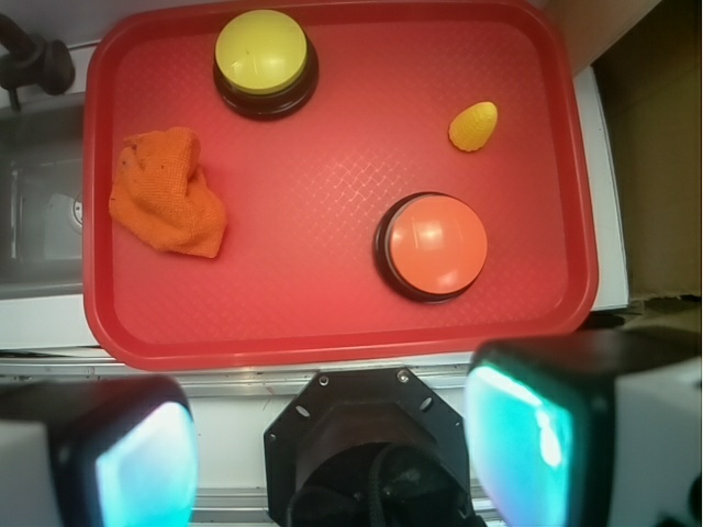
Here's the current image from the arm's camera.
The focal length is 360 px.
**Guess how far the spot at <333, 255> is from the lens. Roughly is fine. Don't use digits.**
thirty centimetres

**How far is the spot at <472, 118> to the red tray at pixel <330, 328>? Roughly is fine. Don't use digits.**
twenty centimetres

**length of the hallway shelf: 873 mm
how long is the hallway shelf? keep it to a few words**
873 mm

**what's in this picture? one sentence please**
a red tray holding a yellow push button, an orange push button, a crumpled orange cloth and a small yellow toy-like object, with part of a sink to the left and gripper parts at the bottom.

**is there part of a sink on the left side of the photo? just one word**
yes

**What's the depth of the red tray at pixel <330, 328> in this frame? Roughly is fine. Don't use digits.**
thirty centimetres

